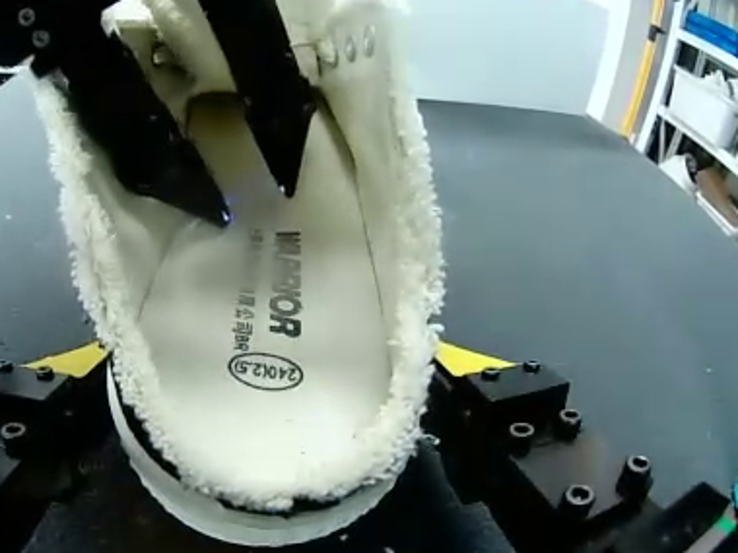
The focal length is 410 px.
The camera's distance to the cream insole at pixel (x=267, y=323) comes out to 11.1 centimetres.
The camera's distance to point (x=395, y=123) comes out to 9.6 centimetres.
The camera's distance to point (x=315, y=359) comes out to 10.4 centimetres.
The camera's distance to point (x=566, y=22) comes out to 33.7 centimetres.
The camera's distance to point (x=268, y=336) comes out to 10.7 centimetres.
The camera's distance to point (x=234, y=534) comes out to 7.1 centimetres.
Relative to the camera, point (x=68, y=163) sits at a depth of 7.7 centimetres.
